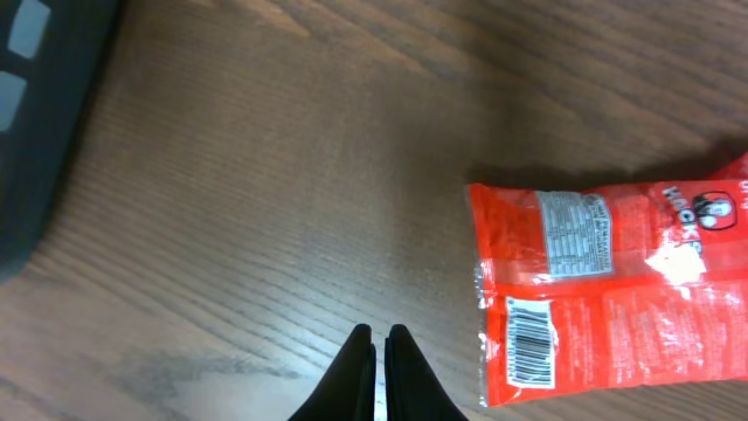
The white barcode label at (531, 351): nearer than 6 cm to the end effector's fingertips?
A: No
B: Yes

A

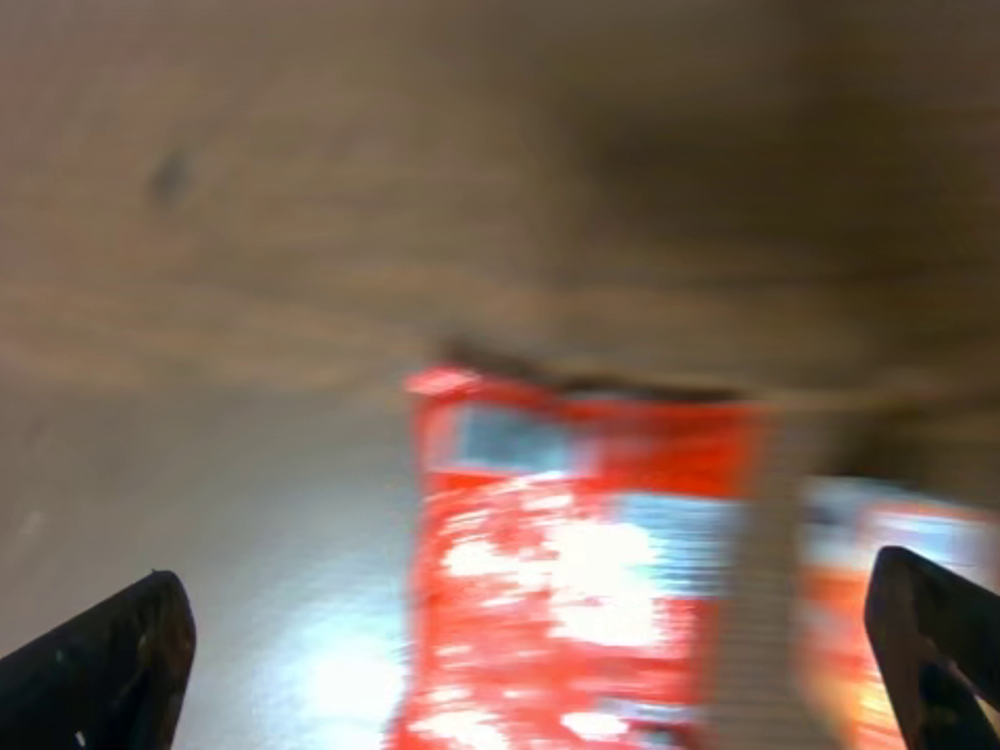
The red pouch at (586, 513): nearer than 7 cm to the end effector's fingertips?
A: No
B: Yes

A

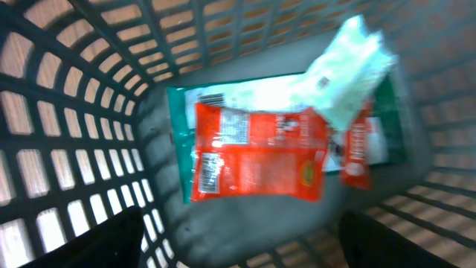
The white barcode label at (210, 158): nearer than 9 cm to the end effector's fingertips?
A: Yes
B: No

B

